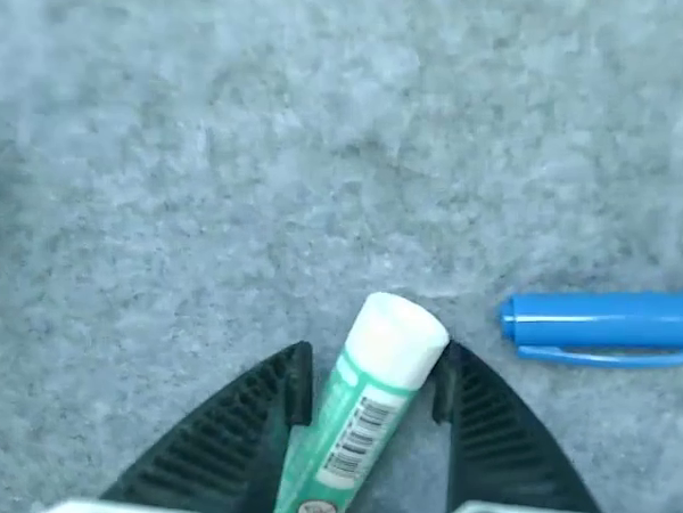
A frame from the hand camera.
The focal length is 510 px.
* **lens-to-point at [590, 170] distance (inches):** 4.1
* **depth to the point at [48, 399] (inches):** 5.8
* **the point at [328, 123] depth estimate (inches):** 4.4
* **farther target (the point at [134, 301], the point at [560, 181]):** point at [134, 301]
